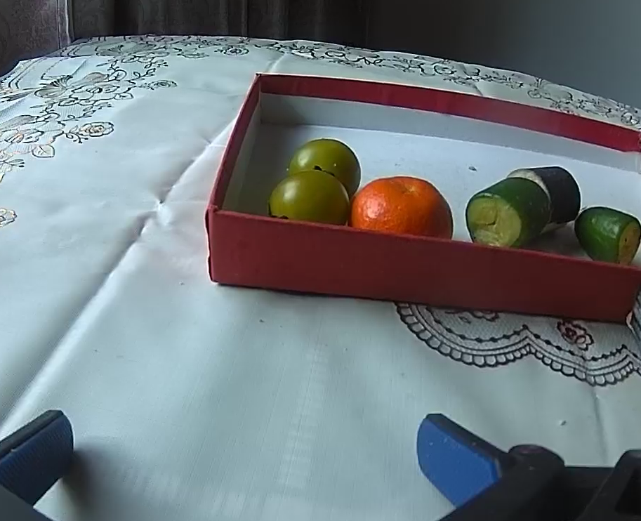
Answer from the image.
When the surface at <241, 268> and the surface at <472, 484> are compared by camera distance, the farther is the surface at <241, 268>.
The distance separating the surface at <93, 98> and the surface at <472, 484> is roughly 0.396 m.
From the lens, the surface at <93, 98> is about 0.383 m away.
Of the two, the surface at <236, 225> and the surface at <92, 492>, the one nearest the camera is the surface at <92, 492>.
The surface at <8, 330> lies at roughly 0.171 m from the camera.
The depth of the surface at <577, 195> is 0.251 m.
